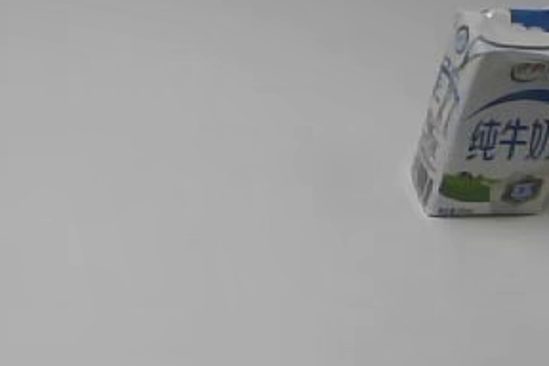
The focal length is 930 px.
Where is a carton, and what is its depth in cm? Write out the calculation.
Location: (519, 67)
Opposite edges: (470, 214), (539, 9)
Size in pixels = sqrt((539 - 470)^2 + (214 - 9)^2) = 216 px
True size: about 11.2 cm
Depth = focal length * true size / size in pixels = 930 * 11.2 / 216 = 48.2 cm
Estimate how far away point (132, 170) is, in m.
0.53
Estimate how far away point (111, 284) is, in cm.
47.3
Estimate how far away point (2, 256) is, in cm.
48.3
